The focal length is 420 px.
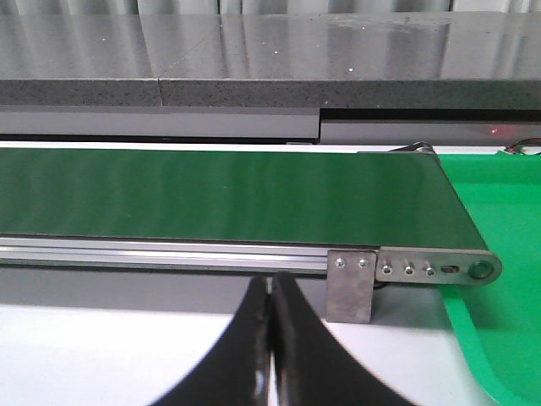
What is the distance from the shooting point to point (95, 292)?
357mm

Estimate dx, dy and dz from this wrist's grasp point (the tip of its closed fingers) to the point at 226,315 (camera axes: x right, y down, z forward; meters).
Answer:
(-0.036, 0.065, 0.215)

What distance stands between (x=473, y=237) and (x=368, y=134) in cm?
32.5

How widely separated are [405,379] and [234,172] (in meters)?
0.22

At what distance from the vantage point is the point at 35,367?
29.3cm

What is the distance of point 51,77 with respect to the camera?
0.58 metres

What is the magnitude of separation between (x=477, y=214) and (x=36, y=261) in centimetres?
41.2

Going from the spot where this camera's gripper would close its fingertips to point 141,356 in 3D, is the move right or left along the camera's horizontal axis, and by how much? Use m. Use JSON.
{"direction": "left", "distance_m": 0.093}

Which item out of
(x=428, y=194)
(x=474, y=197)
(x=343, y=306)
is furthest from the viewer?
(x=474, y=197)

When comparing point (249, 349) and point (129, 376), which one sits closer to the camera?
point (249, 349)

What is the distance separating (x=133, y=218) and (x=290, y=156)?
164 mm

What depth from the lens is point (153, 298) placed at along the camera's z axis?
0.35m

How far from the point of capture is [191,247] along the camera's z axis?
0.30 meters

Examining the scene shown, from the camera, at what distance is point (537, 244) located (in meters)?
0.39

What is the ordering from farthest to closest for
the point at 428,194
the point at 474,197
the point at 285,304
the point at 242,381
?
the point at 474,197 > the point at 428,194 > the point at 285,304 > the point at 242,381

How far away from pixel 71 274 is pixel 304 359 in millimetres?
357

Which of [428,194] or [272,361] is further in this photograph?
[428,194]

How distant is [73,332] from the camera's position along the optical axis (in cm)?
31.9

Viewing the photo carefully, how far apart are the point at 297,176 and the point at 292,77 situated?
23.2 cm

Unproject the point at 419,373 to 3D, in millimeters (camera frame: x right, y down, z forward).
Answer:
(102, 121, 283)

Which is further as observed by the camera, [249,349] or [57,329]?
[57,329]

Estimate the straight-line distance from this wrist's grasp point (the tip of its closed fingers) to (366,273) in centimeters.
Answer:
19.2

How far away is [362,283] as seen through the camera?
0.30 metres

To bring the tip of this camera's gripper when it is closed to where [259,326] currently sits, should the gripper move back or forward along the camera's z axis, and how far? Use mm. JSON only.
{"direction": "back", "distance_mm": 31}

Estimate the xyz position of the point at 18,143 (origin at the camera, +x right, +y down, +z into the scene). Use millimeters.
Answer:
(-374, -75, 629)

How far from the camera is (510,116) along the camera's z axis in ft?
1.89

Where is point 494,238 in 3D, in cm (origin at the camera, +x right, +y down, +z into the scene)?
(21.6, 4.3, 40.1)
